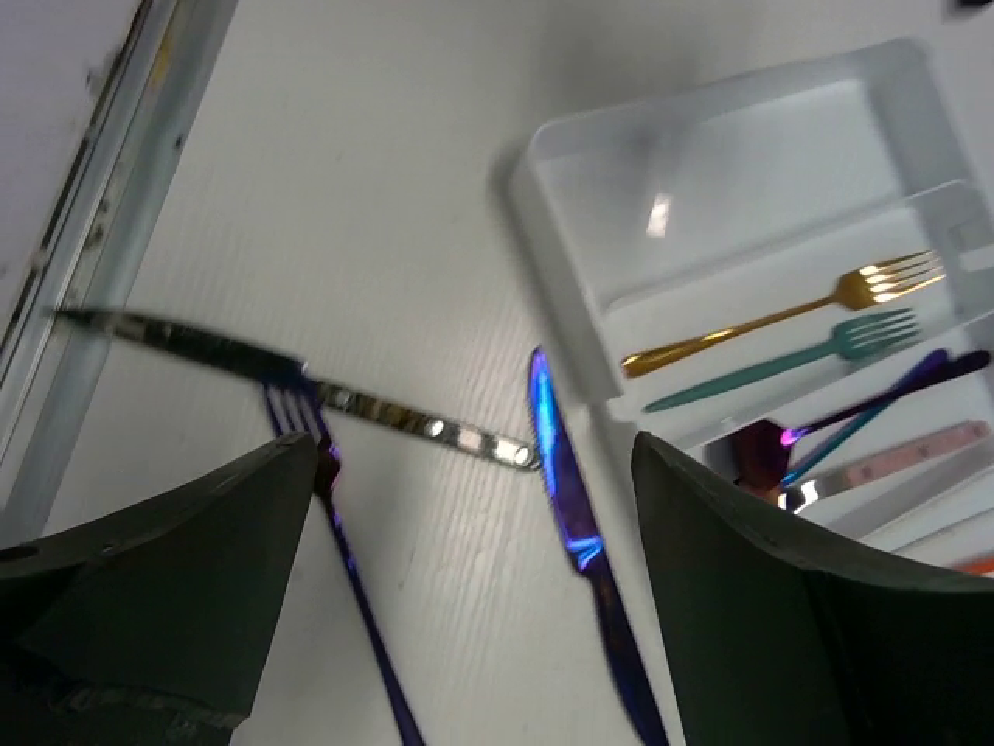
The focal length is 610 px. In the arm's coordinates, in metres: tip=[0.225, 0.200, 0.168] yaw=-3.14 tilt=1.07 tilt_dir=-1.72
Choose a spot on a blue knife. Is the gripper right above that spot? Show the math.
Blue knife: at (578, 530)
Where the gripper would land: (398, 465)
Offset right in the image ≈ 0.092 m
Offset up in the image ≈ -0.031 m
Image right, in the arm's axes = (cos(yaw), sin(yaw)) = (cos(-3.14), sin(-3.14)) = (-1.000, -0.002)
Image up, in the arm's axes = (-sin(yaw), cos(yaw)) = (0.002, -1.000)
Move = offset right · image right + offset up · image up = 0.092 · (-1.000, -0.002) + (-0.031) · (0.002, -1.000) = (-0.092, 0.031) m
Goal = tip + move = (0.225, 0.200) + (-0.092, 0.031) = (0.133, 0.231) m
Distance to move = √((-0.092)² + 0.031²) = 0.097 m
Lined up (within 0.02 m)? 0.097 ≥ 0.02, so no
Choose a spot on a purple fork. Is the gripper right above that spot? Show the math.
Purple fork: at (334, 515)
Where the gripper would land: (398, 465)
Offset right in the image ≈ -0.029 m
Offset up in the image ≈ -0.024 m
Image right, in the arm's axes = (cos(yaw), sin(yaw)) = (cos(-3.14), sin(-3.14)) = (-1.000, -0.002)
Image up, in the arm's axes = (-sin(yaw), cos(yaw)) = (0.002, -1.000)
Move = offset right · image right + offset up · image up = -0.029 · (-1.000, -0.002) + (-0.024) · (0.002, -1.000) = (0.029, 0.024) m
Goal = tip + move = (0.225, 0.200) + (0.029, 0.024) = (0.254, 0.224) m
Distance to move = √(0.029² + 0.024²) = 0.038 m
Lined up (within 0.02 m)? 0.038 ≥ 0.02, so no
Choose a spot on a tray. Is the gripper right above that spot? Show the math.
Tray: at (699, 187)
Where the gripper would land: (398, 465)
Offset right in the image ≈ 0.166 m
Offset up in the image ≈ 0.164 m
Image right, in the arm's axes = (cos(yaw), sin(yaw)) = (cos(-3.14), sin(-3.14)) = (-1.000, -0.002)
Image up, in the arm's axes = (-sin(yaw), cos(yaw)) = (0.002, -1.000)
Move = offset right · image right + offset up · image up = 0.166 · (-1.000, -0.002) + 0.164 · (0.002, -1.000) = (-0.166, -0.164) m
Goal = tip + move = (0.225, 0.200) + (-0.166, -0.164) = (0.059, 0.036) m
Distance to move = √((-0.166)² + (-0.164)²) = 0.233 m
Lined up (within 0.02 m)? 0.233 ≥ 0.02, so no
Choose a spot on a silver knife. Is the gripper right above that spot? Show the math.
Silver knife: at (359, 404)
Where the gripper would land: (398, 465)
Offset right in the image ≈ -0.020 m
Offset up in the image ≈ 0.028 m
Image right, in the arm's axes = (cos(yaw), sin(yaw)) = (cos(-3.14), sin(-3.14)) = (-1.000, -0.002)
Image up, in the arm's axes = (-sin(yaw), cos(yaw)) = (0.002, -1.000)
Move = offset right · image right + offset up · image up = -0.020 · (-1.000, -0.002) + 0.028 · (0.002, -1.000) = (0.020, -0.028) m
Goal = tip + move = (0.225, 0.200) + (0.020, -0.028) = (0.245, 0.172) m
Distance to move = √(0.020² + (-0.028)²) = 0.034 m
Lined up (within 0.02 m)? 0.034 ≥ 0.02, so no
